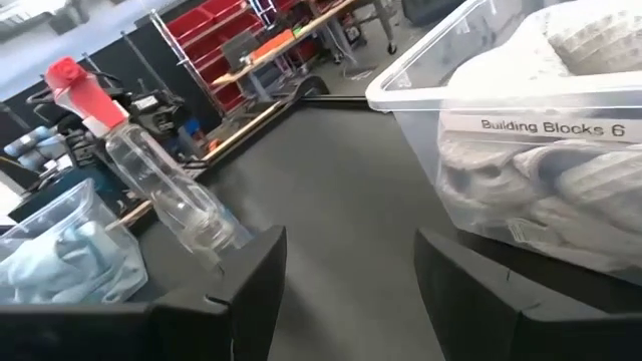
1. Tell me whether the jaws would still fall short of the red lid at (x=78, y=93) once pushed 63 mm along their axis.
Yep.
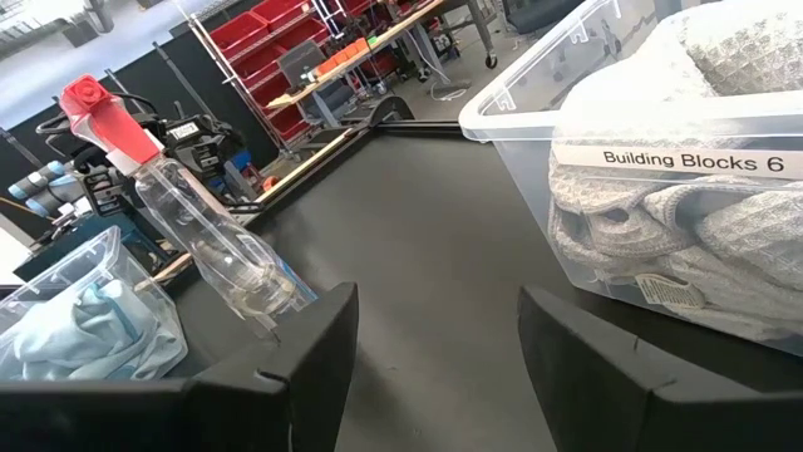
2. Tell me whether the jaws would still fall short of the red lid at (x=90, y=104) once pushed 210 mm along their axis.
Nope.
